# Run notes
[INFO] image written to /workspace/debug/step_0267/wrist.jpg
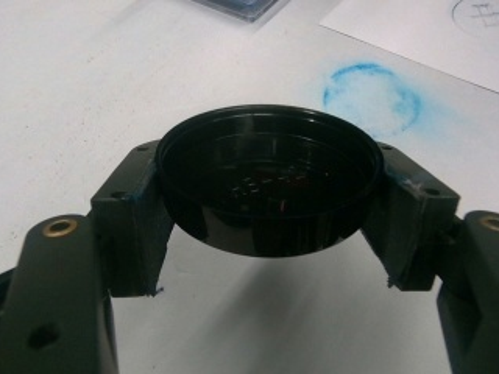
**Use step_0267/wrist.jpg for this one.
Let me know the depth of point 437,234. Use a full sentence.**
Relative to the camera, point 437,234 sits at a depth of 3.0 in.

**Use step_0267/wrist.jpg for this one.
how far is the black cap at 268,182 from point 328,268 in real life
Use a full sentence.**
Taking depth into account, point 328,268 and the black cap at 268,182 are 1.9 in apart.

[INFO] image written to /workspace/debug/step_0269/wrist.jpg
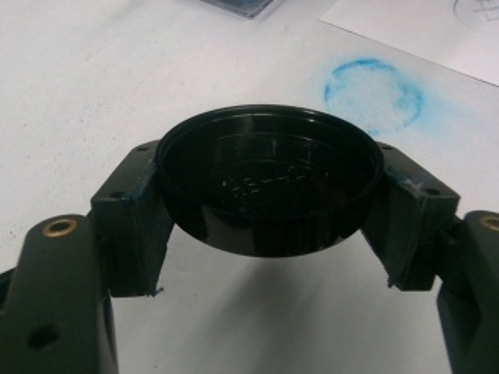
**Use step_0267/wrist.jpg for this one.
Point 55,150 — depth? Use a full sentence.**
Point 55,150 has a depth from the camera of 6.8 in.

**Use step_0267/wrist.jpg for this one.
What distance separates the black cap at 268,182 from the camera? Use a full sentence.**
The distance from the camera to the black cap at 268,182 is 4.0 in.

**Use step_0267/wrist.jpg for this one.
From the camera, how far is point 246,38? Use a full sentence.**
Point 246,38 is at a depth of 7.9 in.

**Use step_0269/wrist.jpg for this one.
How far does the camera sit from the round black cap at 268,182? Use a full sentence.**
Along the camera's viewing axis, the round black cap at 268,182 is 4.0 in out.

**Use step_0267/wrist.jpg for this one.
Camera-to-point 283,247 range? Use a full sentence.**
Point 283,247 lies at roughly 3.0 in from the camera.

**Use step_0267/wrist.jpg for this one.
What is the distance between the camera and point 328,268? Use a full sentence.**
Along the camera's viewing axis, point 328,268 is 5.1 in out.

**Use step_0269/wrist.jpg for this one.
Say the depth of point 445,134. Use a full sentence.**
Point 445,134 sits 5.9 in from the camera.

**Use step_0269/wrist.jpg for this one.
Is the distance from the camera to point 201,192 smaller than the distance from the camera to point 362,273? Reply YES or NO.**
YES

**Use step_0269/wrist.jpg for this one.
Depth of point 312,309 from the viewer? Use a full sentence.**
The depth of point 312,309 is 4.7 in.

